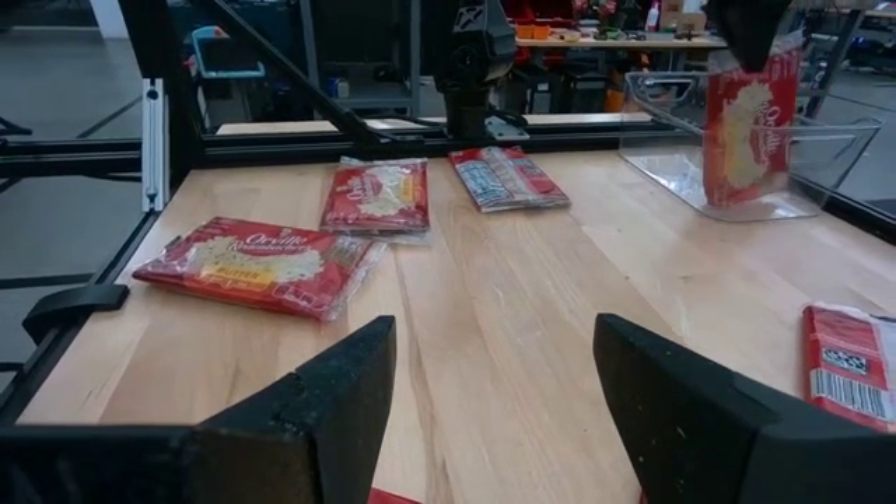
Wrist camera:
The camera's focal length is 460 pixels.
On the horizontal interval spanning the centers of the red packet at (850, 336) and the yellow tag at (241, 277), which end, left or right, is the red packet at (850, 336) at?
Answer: Right
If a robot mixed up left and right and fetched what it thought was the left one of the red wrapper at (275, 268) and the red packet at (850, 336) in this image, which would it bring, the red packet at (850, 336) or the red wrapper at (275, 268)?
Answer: The red packet
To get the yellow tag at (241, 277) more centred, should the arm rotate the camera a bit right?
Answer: No
